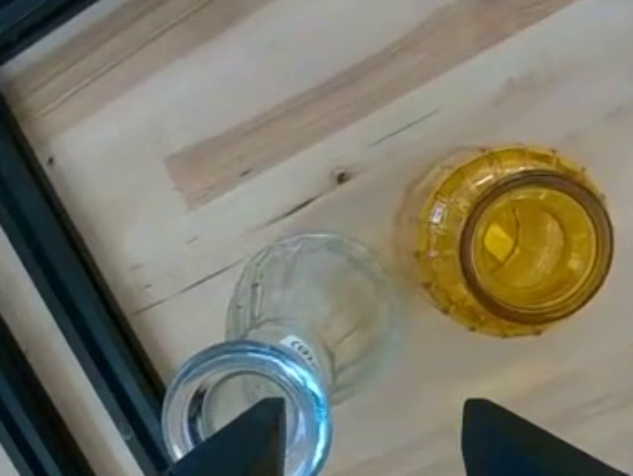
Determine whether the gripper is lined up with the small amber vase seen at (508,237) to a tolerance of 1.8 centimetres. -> No.
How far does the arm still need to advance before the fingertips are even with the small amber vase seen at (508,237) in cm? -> 4.7
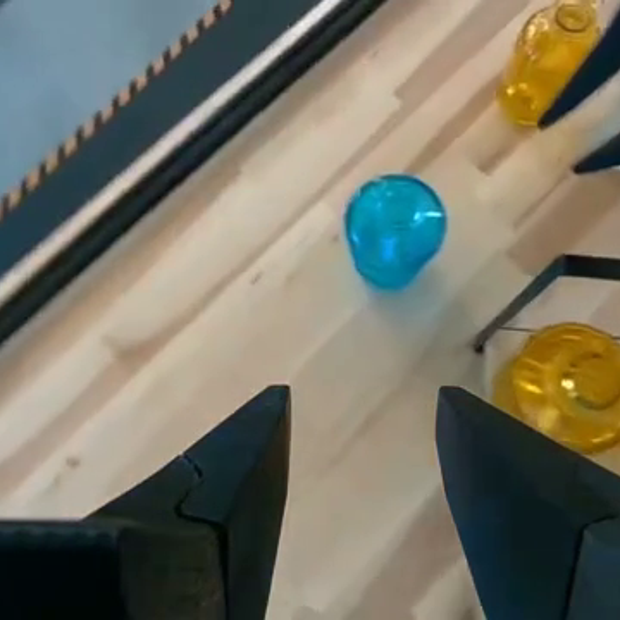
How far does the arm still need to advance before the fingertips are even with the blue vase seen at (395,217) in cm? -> 27.4
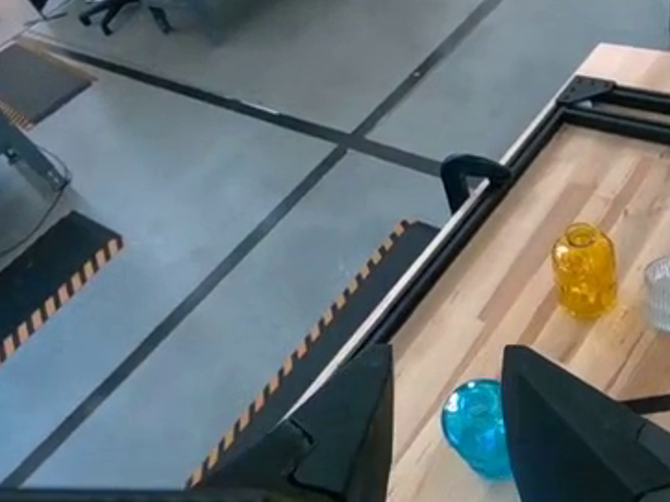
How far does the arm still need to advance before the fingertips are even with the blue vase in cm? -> 32.7
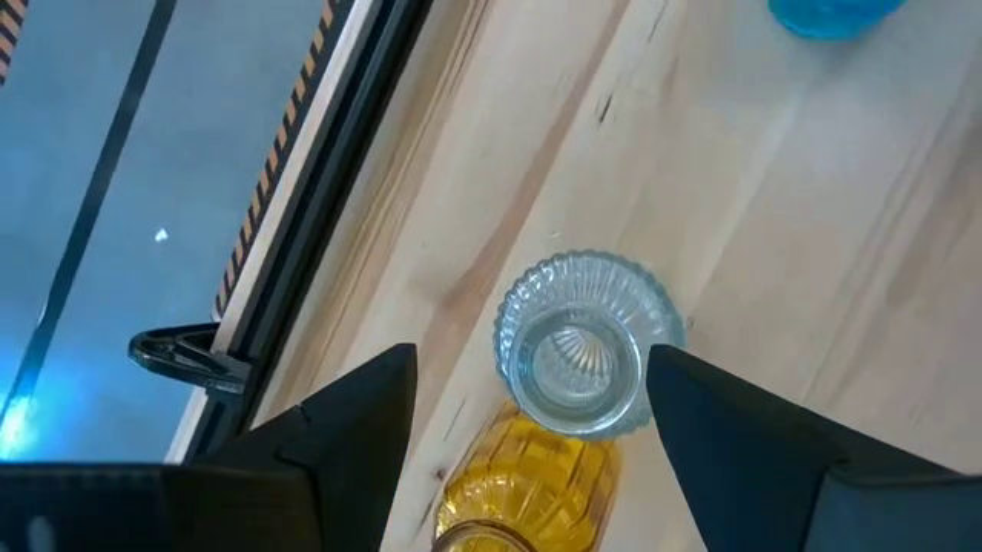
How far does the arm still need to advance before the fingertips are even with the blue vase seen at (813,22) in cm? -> 12.8
